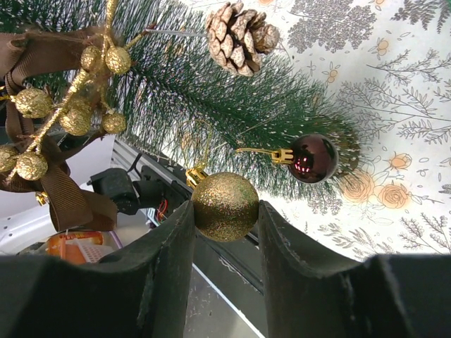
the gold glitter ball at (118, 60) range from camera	129 millimeters.
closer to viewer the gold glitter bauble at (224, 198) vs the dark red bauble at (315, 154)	The gold glitter bauble.
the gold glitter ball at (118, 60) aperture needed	12 millimeters.
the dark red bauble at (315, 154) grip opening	32 millimeters.
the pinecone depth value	147 millimeters.
